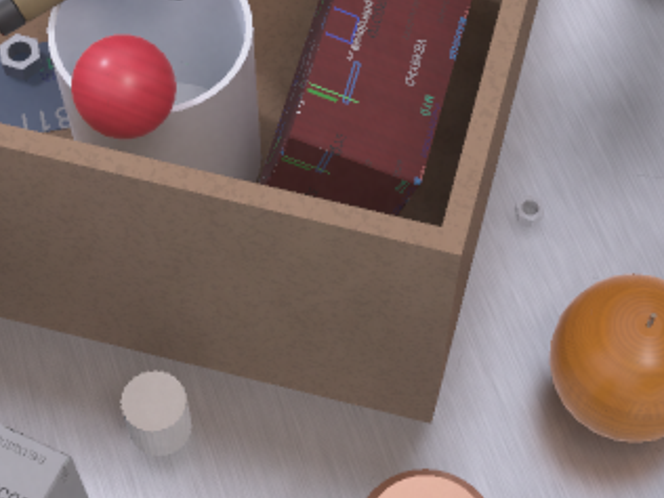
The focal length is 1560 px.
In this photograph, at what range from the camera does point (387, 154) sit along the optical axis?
2.215 feet

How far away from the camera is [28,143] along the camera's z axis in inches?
23.23

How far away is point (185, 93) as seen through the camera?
0.794 metres

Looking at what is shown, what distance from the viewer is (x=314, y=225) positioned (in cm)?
57.9

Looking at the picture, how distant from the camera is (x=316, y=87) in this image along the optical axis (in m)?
0.679

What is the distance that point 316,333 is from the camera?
26.14 inches

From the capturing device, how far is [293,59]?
2.657 feet

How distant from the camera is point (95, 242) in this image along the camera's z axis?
64.2cm

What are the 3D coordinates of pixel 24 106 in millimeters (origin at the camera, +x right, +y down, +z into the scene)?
(-156, -72, 794)

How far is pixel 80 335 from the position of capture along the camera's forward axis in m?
0.737
